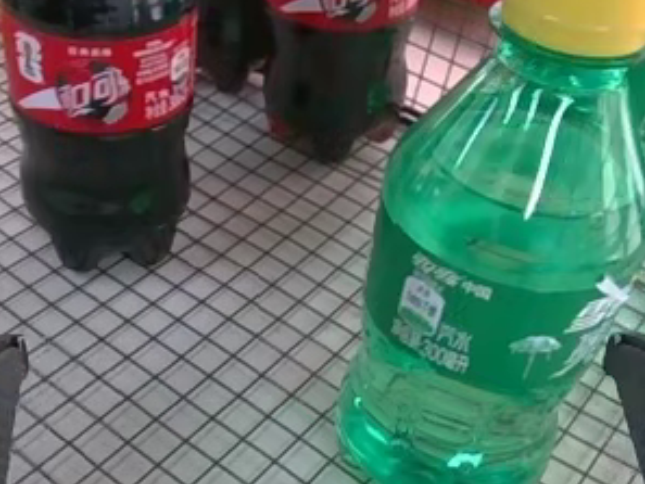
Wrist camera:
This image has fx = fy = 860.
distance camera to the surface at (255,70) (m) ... 0.429
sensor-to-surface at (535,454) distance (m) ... 0.239
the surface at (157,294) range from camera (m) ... 0.312
